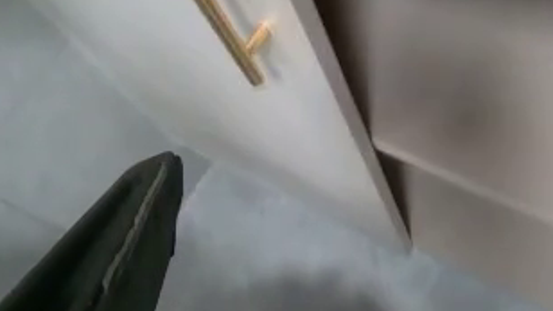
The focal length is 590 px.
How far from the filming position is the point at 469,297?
84.2 centimetres

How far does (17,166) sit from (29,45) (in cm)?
15.7

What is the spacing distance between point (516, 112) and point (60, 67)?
1.699 feet

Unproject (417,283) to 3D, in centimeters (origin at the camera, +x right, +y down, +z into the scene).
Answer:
(21.9, 19.8, 87.9)

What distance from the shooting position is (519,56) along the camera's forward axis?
54.5cm

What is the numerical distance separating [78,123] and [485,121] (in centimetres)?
51.8

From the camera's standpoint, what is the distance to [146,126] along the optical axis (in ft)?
2.93

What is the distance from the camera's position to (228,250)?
102.6 cm

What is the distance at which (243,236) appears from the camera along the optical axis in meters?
1.03

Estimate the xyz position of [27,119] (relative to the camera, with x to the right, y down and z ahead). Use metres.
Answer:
(-0.287, -0.040, 0.745)

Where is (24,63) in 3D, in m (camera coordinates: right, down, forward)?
(-0.272, -0.099, 0.698)

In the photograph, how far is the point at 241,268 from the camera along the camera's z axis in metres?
1.00

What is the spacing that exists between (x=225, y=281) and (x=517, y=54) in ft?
2.10

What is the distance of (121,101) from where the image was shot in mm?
836

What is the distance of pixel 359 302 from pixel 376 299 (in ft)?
0.09

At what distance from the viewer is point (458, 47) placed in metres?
0.56

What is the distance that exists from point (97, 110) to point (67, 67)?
0.274 feet

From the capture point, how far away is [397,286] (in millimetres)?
892
